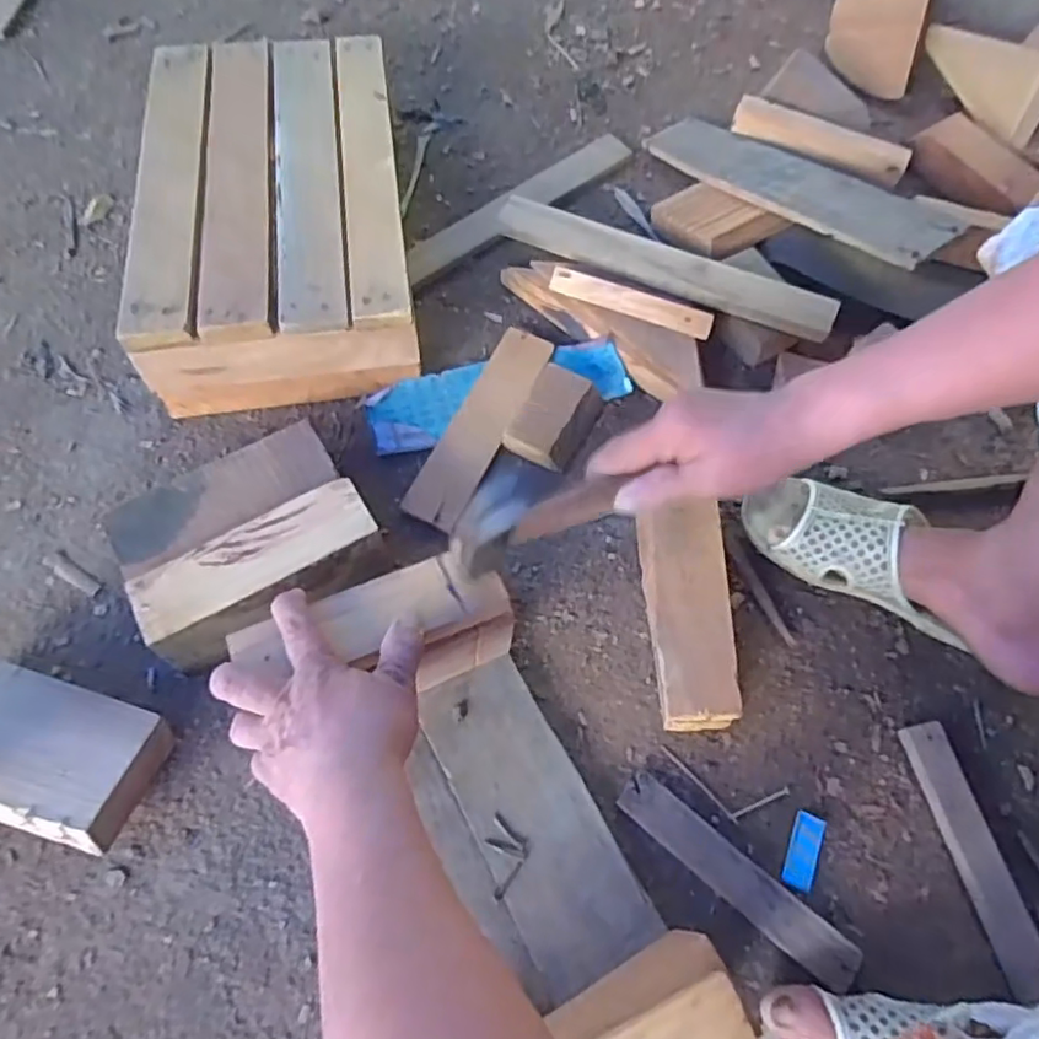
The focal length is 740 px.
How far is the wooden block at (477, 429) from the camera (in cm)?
61.9
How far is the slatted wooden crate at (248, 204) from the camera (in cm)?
68.1
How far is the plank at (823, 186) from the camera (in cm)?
71.0
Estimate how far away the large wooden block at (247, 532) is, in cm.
53.7
